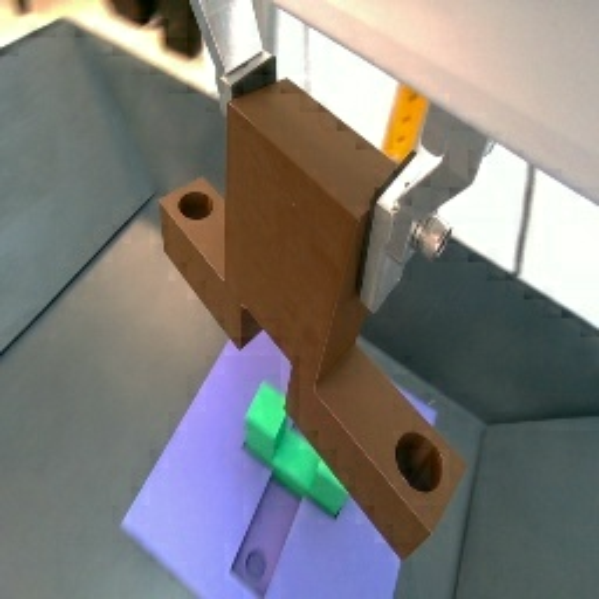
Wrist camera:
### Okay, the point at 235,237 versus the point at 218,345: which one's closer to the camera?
The point at 235,237, by the look of it.

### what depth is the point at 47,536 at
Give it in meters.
Somewhere near 0.354m.

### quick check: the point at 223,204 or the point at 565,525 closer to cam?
The closer one is the point at 223,204.

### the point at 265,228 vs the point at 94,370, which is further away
Probably the point at 94,370.

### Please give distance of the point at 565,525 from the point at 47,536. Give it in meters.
About 0.497m, straight-line.

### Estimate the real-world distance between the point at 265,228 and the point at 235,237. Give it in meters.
0.024m

